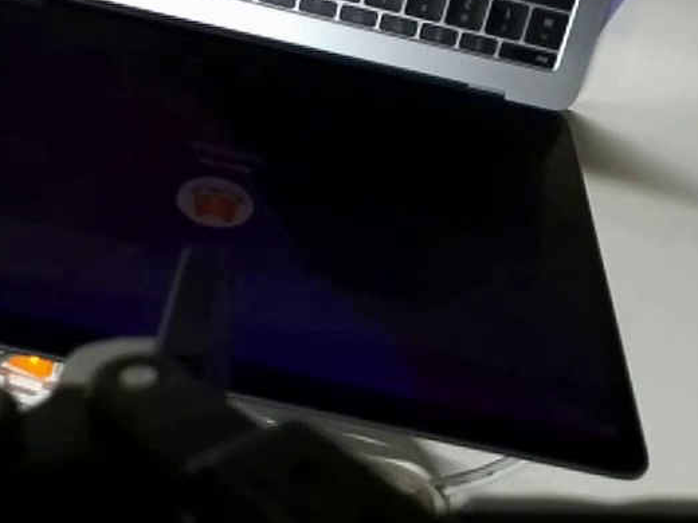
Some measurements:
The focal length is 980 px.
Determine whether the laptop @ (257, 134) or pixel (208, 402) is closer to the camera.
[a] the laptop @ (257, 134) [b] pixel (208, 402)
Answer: b
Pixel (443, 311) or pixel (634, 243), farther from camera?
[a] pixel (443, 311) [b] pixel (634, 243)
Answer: b
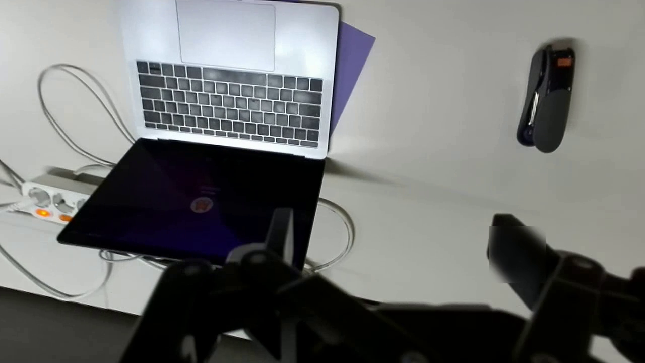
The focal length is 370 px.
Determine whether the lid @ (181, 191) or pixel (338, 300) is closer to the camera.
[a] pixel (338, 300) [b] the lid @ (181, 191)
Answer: a
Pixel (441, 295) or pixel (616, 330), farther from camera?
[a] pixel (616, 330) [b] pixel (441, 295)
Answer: b
